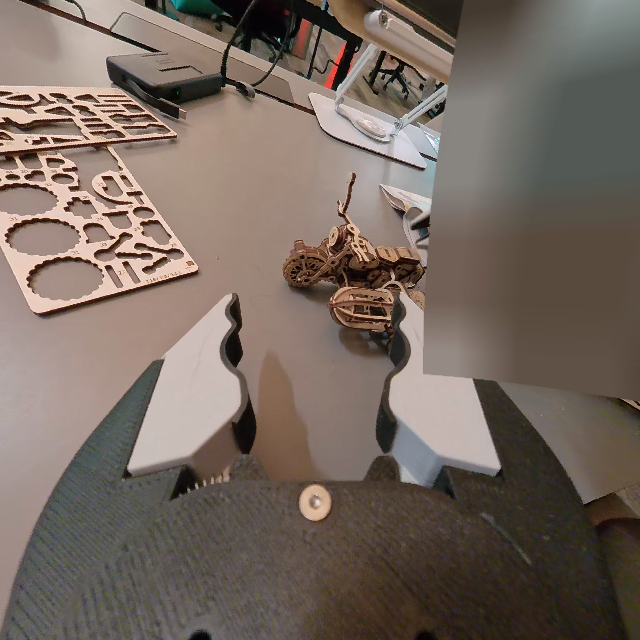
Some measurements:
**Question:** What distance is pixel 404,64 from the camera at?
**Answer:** 3818 mm

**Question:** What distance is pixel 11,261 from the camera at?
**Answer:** 151 mm

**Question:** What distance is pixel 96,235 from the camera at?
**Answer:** 184 mm

